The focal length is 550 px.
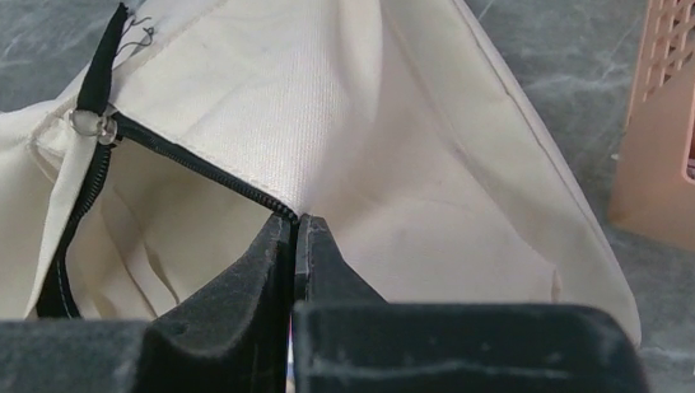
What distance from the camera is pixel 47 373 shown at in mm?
32

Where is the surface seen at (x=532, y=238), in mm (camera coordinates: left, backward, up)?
(-94, -287, -21)

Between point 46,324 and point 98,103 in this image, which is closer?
point 46,324

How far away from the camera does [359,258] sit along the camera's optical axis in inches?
10.07

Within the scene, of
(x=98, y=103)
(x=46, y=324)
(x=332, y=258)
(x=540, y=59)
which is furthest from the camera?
(x=540, y=59)

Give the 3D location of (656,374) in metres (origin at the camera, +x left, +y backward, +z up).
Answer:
(-0.178, -0.332, -0.102)

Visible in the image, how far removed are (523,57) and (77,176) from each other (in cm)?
31.2

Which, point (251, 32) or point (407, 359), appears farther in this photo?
point (251, 32)

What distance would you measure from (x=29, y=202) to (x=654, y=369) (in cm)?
34.3

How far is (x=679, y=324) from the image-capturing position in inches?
13.39

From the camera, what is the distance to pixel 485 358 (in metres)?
0.034

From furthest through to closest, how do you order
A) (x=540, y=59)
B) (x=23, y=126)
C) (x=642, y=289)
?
(x=540, y=59), (x=642, y=289), (x=23, y=126)

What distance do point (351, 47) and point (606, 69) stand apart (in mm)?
272

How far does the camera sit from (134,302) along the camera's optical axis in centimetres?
27.8

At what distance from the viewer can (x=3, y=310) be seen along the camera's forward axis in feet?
0.788

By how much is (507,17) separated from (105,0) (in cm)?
30.8

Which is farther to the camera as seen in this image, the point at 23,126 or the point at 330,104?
the point at 23,126

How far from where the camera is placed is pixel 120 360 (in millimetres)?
33

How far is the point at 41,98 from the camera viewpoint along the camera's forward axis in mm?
388

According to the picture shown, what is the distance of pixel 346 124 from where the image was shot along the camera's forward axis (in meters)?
0.177

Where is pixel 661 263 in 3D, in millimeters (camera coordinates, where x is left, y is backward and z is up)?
(-193, -351, -41)

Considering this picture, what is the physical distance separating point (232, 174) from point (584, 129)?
29.1 cm

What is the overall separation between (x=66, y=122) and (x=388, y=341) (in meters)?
0.211
